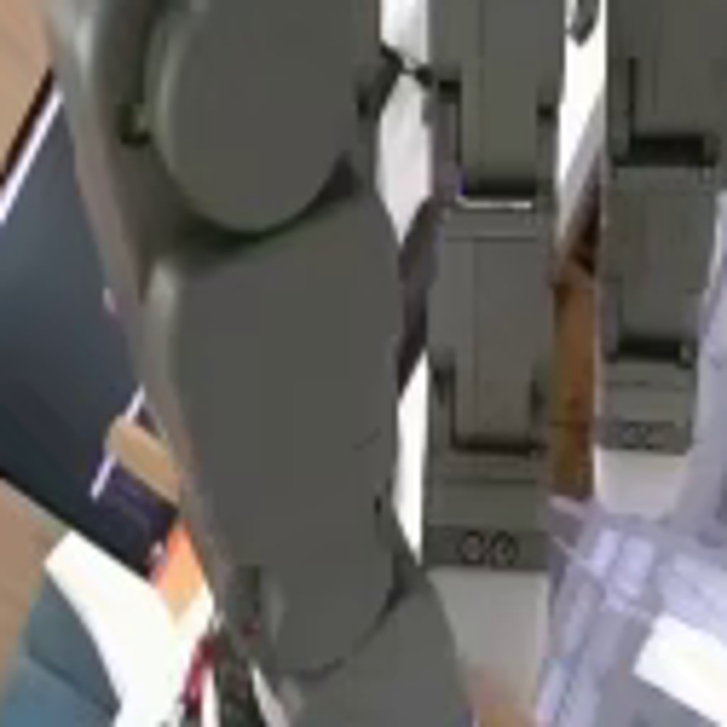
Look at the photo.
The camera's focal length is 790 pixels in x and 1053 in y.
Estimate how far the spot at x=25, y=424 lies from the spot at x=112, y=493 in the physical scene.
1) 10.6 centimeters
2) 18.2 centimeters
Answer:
1) 10.6 centimeters
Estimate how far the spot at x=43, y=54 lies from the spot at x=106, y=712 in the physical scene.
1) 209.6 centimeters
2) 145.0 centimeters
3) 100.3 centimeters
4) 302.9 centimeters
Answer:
2) 145.0 centimeters
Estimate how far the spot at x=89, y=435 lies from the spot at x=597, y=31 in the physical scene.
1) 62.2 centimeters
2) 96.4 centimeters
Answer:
1) 62.2 centimeters
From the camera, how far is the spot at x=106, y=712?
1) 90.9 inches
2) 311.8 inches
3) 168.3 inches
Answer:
1) 90.9 inches
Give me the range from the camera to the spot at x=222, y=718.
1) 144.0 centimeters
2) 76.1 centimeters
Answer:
2) 76.1 centimeters
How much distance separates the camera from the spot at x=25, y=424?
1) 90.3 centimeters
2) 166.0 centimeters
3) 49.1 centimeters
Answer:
1) 90.3 centimeters
